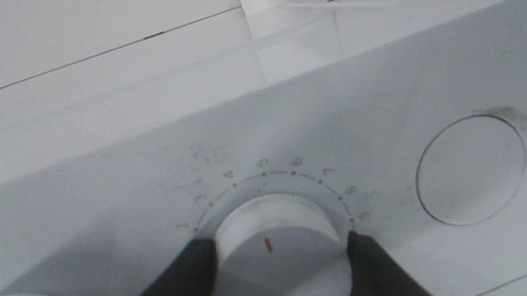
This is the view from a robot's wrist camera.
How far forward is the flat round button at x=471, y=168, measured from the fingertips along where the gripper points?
2.1 centimetres
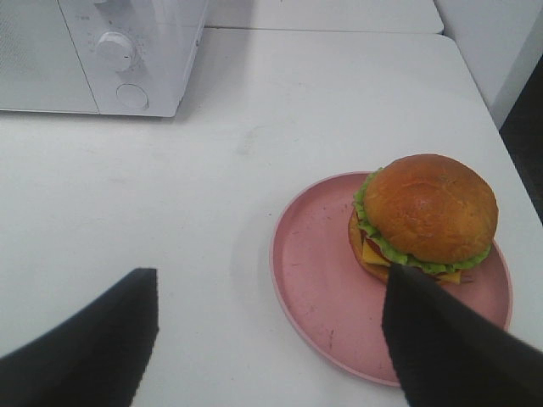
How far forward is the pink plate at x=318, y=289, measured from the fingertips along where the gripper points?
22.0 centimetres
